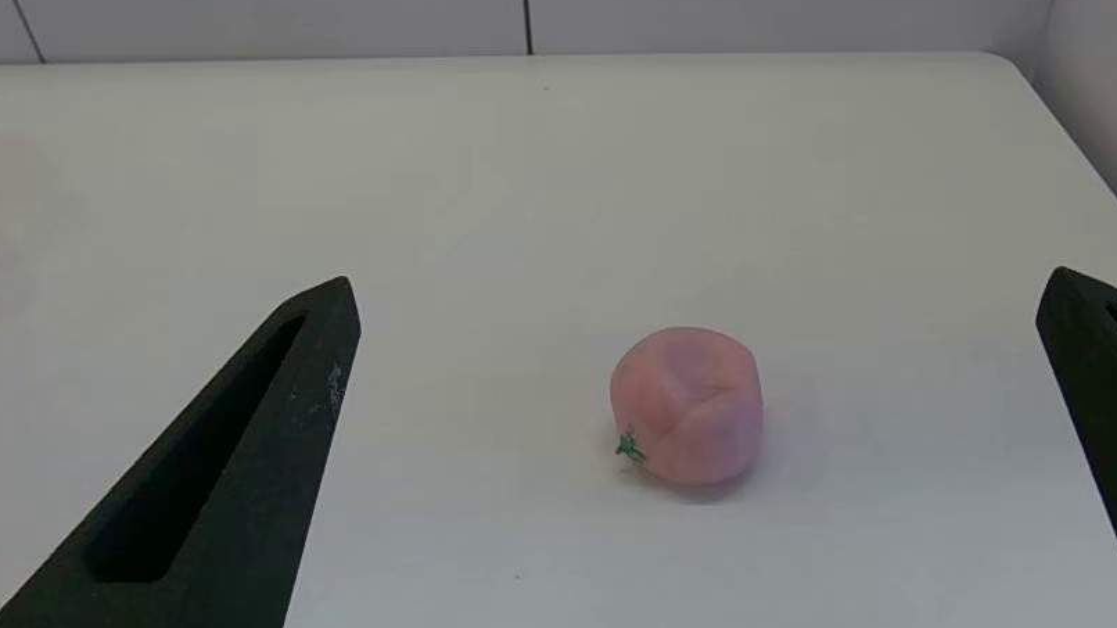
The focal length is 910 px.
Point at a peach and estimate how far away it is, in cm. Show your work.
Position in the image: (683, 373)
Endpoints: (685, 327), (685, 485)
Size in pixels = 485 - 327 = 158 px
True size ≈ 6.9 cm
Depth = focal length · true size / size in pixels = 910 · 6.9 / 158 = 39.7 cm
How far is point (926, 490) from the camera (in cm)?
39.0
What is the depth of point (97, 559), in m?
0.081
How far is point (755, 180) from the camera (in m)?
0.576
